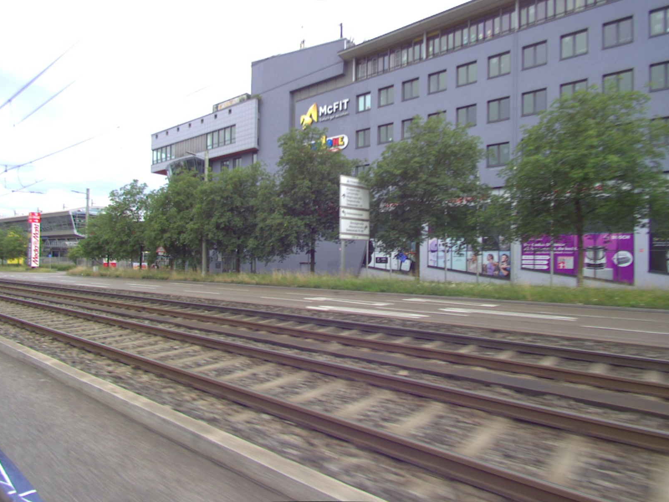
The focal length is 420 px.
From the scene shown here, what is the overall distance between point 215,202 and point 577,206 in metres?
27.1

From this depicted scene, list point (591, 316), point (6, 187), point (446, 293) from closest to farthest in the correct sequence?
1. point (591, 316)
2. point (446, 293)
3. point (6, 187)

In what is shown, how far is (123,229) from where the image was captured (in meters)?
43.9

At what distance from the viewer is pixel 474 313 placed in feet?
42.0

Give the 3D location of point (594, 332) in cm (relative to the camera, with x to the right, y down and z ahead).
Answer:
(540, 165, 880)

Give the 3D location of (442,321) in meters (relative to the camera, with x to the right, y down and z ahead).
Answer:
(2.63, 1.68, 10.30)

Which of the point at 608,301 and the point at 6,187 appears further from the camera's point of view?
the point at 6,187

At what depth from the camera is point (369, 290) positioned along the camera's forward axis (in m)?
22.4

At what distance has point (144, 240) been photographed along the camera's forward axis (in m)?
42.6

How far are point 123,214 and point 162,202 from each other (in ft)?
28.8

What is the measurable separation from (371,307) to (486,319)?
4.18 meters

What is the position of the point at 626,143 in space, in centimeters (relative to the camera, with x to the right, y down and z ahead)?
(1210, -435, 1762)

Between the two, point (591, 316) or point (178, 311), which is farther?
point (591, 316)

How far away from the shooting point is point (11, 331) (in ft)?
27.1

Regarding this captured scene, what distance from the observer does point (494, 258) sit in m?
33.8

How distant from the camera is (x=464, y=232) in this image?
77.7 ft

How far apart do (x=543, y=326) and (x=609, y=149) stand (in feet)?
38.2

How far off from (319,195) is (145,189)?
27399mm

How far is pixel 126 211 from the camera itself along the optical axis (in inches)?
1795

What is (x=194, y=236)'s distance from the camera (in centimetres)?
3331

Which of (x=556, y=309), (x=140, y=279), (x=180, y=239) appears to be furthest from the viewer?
(x=140, y=279)

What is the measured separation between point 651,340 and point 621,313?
7.06 meters

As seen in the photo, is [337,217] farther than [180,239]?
No
